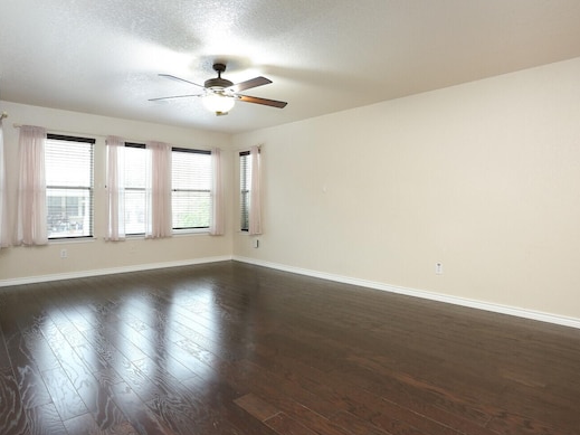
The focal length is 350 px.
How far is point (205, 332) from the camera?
128 inches

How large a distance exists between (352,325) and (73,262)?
4.52 meters

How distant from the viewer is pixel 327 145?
18.2 ft

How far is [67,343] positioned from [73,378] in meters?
0.71

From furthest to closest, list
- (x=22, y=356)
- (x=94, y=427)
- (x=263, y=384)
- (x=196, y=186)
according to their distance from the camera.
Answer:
1. (x=196, y=186)
2. (x=22, y=356)
3. (x=263, y=384)
4. (x=94, y=427)

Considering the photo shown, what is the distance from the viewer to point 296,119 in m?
5.86

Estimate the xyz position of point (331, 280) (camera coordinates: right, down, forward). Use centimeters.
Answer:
(65, 98, 548)

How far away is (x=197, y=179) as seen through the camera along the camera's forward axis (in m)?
6.95

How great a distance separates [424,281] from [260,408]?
3.03 m

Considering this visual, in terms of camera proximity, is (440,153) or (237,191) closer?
(440,153)

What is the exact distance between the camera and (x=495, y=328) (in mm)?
3326

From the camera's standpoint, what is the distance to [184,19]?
268cm

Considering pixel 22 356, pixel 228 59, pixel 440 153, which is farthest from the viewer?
pixel 440 153

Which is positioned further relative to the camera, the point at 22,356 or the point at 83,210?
the point at 83,210

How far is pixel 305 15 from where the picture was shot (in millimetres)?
2588

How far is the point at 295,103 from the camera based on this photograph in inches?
193

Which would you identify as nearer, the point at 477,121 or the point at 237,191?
the point at 477,121

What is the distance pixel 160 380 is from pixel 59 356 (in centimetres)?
99

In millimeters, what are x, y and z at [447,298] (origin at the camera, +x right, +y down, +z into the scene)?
(1909, 970, 4189)

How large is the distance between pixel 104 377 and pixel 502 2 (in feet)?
12.3

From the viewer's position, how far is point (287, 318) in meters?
3.67

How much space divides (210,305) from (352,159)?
113 inches

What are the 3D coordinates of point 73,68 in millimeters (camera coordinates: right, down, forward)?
(-2247, -1547, 3696)
